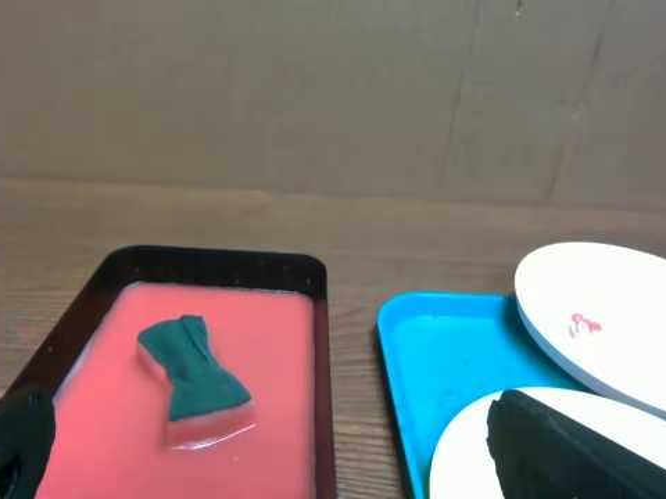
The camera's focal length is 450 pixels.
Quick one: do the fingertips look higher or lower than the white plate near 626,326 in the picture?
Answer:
lower
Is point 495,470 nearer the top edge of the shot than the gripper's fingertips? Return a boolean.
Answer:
false
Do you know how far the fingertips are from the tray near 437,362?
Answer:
0.274 m
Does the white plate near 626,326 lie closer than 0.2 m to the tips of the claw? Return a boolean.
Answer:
false
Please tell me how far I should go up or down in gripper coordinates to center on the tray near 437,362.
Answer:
0.150 m down
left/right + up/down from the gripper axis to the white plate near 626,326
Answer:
0.283 m to the right / 0.140 m down
